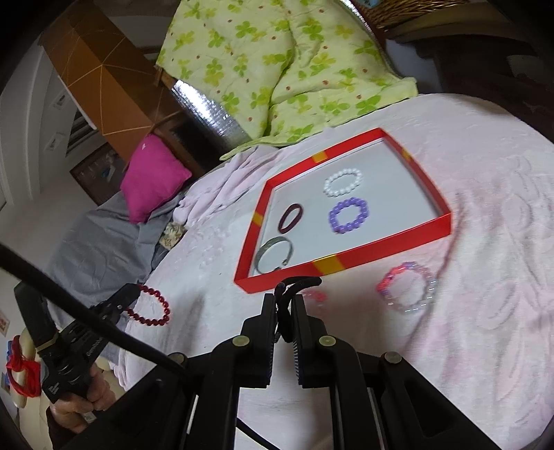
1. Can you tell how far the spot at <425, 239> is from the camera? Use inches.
6.9 in.
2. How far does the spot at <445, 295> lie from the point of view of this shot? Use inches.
5.3 in.
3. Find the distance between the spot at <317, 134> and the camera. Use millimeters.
599 mm.
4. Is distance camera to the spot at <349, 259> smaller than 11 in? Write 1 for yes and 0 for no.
1
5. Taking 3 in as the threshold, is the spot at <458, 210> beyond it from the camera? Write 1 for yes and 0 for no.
1
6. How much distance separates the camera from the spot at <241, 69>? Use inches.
27.1 in.
